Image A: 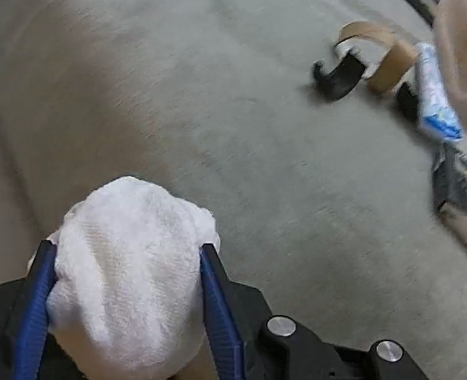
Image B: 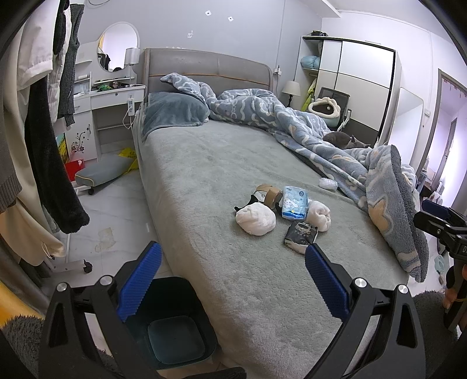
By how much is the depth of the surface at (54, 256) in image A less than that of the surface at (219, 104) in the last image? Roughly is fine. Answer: 0.97 meters
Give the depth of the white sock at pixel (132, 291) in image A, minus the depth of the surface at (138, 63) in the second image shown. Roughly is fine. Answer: -1.08 meters
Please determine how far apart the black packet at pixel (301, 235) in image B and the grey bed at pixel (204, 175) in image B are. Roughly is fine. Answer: 0.31 meters
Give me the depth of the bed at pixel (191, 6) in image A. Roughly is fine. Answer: 0.27 meters
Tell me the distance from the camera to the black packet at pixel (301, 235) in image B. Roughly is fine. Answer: 0.31 meters
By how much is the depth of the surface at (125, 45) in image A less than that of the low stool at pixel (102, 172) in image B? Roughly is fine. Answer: 0.79 meters
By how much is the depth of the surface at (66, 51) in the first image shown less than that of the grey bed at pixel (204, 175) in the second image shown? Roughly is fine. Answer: 0.23 meters
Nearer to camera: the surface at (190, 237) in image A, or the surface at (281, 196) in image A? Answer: the surface at (190, 237) in image A
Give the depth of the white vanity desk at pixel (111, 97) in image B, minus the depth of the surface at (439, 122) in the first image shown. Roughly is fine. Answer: 0.80 meters
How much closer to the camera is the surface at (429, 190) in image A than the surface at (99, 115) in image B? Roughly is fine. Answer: 1.00 meters
